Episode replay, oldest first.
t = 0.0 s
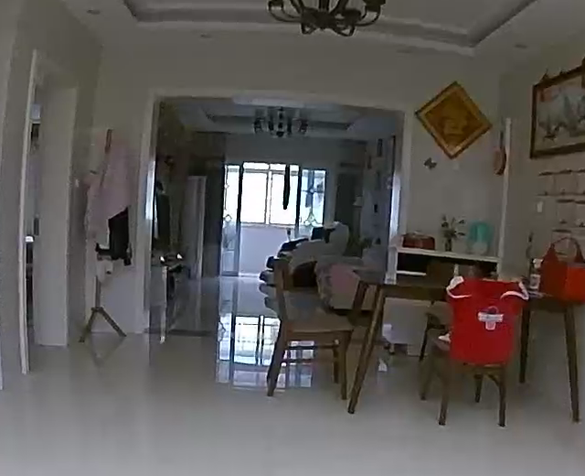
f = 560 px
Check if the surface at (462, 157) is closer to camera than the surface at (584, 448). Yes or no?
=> no
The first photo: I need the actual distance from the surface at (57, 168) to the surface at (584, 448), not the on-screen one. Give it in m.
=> About 4.12 m apart.
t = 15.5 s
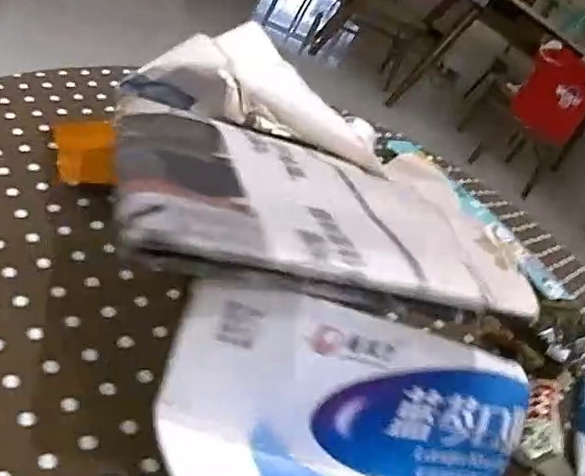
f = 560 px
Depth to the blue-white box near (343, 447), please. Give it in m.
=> Approximately 0.12 m.
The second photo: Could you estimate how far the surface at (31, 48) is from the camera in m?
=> 1.81 m.
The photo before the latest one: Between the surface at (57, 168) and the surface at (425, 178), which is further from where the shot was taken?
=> The surface at (425, 178) is further away.
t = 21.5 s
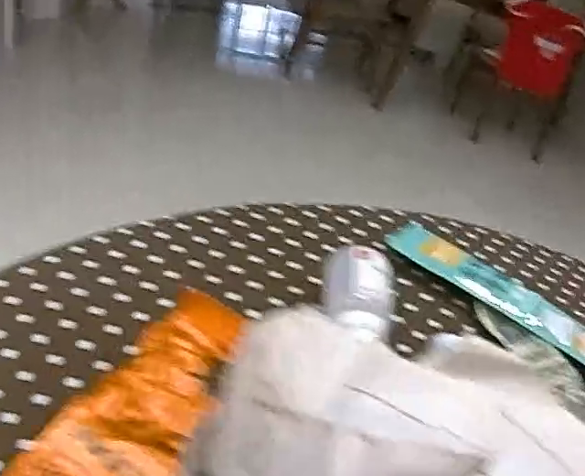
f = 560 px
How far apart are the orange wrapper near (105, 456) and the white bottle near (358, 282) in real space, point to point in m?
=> I'd say 0.11 m.
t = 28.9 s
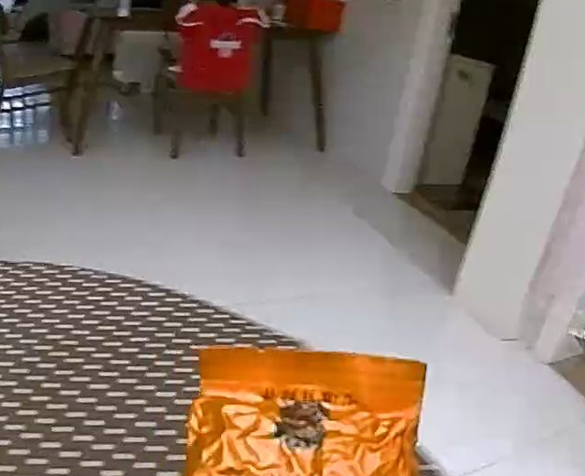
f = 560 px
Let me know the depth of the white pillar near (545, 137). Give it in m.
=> Somewhere near 1.66 m.
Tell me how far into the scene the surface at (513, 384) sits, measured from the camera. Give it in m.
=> 1.61 m from the camera.
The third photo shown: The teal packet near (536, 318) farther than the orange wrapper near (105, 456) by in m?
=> 0.09 m behind.
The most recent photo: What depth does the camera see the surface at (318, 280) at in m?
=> Maybe 1.98 m.
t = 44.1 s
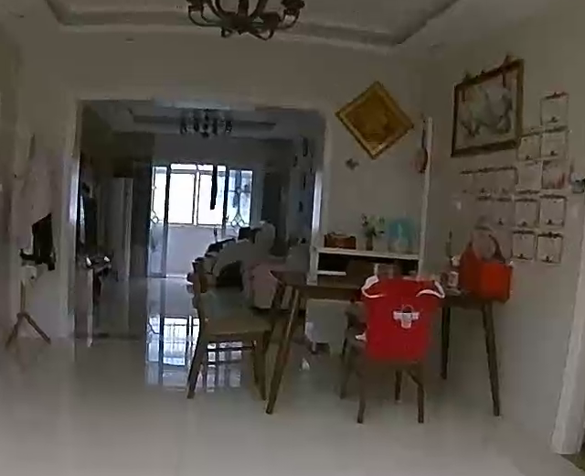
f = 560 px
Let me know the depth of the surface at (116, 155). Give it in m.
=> 5.41 m or so.
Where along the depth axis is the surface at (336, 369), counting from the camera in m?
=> I'd say 4.12 m.
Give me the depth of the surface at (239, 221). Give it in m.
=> The camera is 5.56 m from the surface at (239, 221).
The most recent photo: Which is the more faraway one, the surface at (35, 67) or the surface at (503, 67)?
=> The surface at (35, 67) sits farther back.
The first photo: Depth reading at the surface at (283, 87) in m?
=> Looks like 4.82 m.
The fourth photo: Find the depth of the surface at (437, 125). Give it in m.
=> Approximately 3.06 m.
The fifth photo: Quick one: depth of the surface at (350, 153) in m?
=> It's 5.04 m away.
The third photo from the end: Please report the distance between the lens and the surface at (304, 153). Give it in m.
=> About 2.17 m from the camera.
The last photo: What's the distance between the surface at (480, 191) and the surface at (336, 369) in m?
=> Close to 1.70 m.
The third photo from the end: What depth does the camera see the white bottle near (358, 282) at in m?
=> Approximately 0.21 m.
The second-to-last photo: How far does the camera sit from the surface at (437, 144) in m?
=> 3.12 m or so.
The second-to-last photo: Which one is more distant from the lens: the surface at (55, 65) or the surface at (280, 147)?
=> The surface at (280, 147) is deeper.
